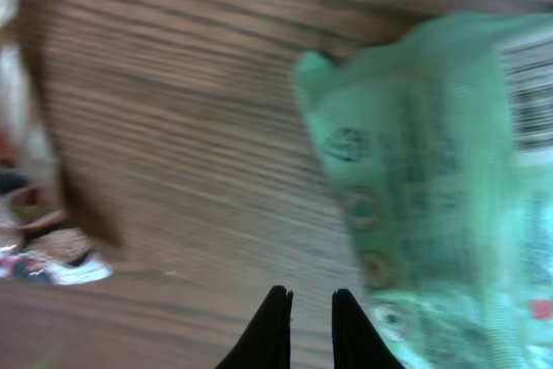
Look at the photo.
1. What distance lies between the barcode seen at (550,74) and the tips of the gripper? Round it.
Approximately 0.08 metres.
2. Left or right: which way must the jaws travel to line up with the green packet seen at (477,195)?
Going by the photo, right.
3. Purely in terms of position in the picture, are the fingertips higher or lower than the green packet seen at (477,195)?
In the picture, the fingertips appear lower than the green packet seen at (477,195).
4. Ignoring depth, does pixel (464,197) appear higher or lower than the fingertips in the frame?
Pixel (464,197) is higher in the frame.
